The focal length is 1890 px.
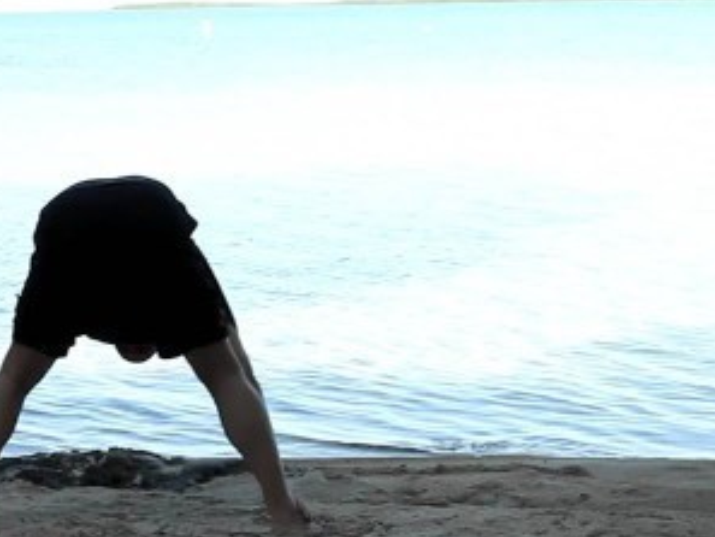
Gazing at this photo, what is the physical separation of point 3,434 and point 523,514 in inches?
74.8

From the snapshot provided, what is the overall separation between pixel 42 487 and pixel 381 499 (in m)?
1.35

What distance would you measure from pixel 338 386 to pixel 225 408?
5.85 meters

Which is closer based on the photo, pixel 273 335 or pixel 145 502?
pixel 145 502

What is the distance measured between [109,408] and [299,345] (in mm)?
2651

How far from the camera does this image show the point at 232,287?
1701 centimetres

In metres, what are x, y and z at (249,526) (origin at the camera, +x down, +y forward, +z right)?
(0.90, 6.56, -0.38)

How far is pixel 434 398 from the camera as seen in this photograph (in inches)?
463

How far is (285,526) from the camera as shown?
21.0 ft

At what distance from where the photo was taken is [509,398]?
11.8 meters

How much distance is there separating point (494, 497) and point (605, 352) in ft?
19.5

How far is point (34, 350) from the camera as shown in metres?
6.17

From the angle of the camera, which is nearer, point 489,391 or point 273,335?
point 489,391

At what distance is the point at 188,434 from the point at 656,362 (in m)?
3.85

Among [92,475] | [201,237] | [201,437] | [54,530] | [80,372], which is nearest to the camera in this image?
[54,530]

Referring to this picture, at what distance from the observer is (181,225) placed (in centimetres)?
615

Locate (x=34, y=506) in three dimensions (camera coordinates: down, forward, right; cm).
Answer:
(88, 687, -118)

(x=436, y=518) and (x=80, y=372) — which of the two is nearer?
(x=436, y=518)

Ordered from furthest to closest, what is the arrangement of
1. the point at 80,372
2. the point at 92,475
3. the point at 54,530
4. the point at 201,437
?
the point at 80,372, the point at 201,437, the point at 92,475, the point at 54,530

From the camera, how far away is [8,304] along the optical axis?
16.1 metres

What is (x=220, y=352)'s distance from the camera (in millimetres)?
6166

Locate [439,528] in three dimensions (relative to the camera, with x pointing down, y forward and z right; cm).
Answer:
(89, 648, 28)

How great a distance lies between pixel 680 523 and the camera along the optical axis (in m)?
6.88
